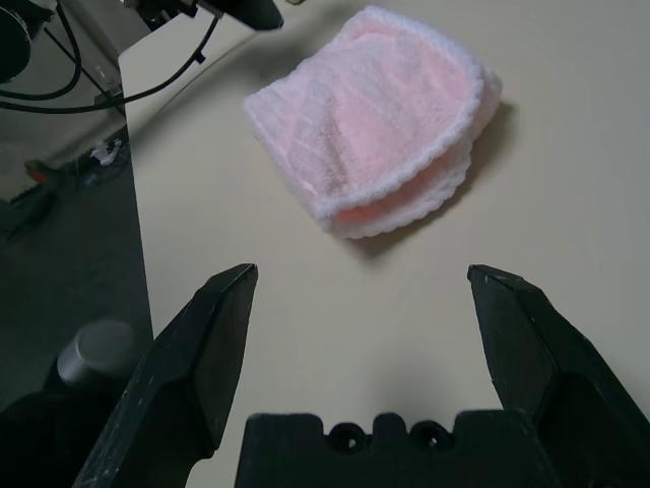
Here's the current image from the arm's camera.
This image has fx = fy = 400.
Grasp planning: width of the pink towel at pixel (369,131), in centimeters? 12.6 centimeters
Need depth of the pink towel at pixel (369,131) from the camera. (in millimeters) 231 millimeters
